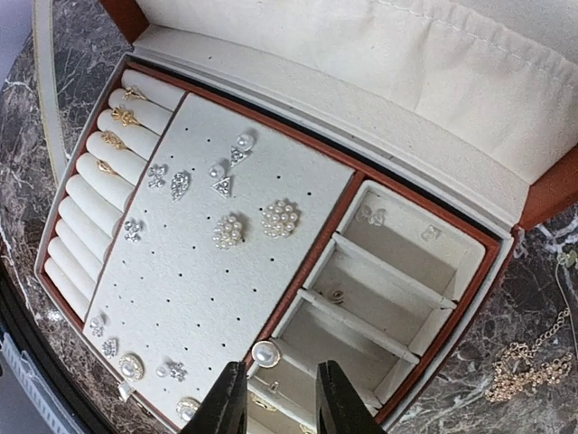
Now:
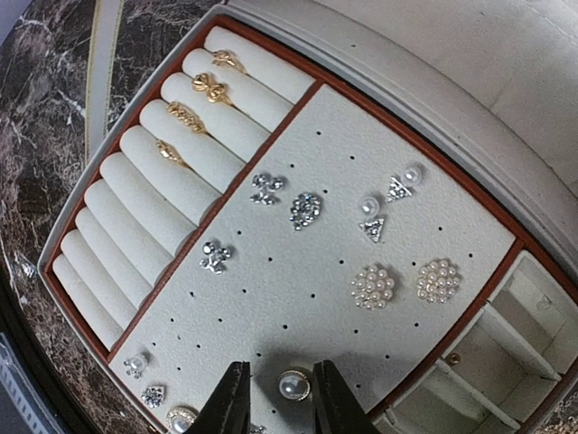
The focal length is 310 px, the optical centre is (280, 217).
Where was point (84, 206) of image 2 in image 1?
[59, 218]
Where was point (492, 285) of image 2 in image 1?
[338, 216]
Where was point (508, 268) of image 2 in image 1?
[351, 200]
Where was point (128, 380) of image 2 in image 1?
[94, 340]
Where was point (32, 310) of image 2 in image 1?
[45, 323]
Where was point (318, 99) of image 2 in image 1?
[185, 105]
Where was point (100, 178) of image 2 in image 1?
[67, 195]
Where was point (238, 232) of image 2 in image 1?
[145, 211]
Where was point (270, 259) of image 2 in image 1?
[165, 225]
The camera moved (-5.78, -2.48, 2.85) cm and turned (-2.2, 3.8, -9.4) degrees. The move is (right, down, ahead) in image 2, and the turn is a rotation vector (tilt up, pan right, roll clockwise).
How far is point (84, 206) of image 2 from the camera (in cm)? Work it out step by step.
Same point in image 1: (59, 218)
Lens distortion: too large to triangulate
Depth: about 12.7 cm
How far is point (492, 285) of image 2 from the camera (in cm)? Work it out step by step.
Same point in image 1: (338, 216)
Lens distortion: too large to triangulate
Depth: about 8.6 cm
